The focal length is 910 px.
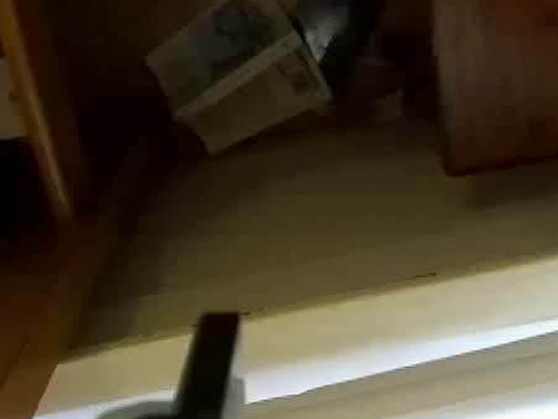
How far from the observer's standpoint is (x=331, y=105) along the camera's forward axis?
4.277 ft

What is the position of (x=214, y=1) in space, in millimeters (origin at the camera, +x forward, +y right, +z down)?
(1282, -89, -289)

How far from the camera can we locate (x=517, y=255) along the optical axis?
0.703 m

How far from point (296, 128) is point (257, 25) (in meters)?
0.155

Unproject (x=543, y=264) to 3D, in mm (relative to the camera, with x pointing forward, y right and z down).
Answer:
(675, 199, 41)

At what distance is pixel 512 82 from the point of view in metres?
0.811

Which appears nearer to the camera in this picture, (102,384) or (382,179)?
(102,384)

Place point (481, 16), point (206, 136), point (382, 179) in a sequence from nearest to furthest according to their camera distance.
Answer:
point (481, 16)
point (382, 179)
point (206, 136)

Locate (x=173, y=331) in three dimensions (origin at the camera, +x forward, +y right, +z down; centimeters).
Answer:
(66.6, -7.6, 8.9)

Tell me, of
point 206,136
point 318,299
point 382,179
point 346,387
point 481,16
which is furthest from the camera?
point 206,136

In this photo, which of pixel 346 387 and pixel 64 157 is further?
pixel 64 157

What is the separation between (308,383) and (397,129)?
2.067 feet

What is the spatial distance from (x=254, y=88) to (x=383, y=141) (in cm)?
21.2

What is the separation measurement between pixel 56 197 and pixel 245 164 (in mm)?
485

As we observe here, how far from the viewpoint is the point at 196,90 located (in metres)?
1.290

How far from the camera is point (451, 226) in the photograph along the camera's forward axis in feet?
2.647

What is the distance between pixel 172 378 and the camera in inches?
25.59

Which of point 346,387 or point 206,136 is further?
point 206,136

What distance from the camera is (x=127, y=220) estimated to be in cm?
98.0

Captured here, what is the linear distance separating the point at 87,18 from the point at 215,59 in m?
0.186

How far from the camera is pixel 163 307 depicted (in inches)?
30.05

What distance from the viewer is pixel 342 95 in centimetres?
129.9

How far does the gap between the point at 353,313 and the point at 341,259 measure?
12.4cm
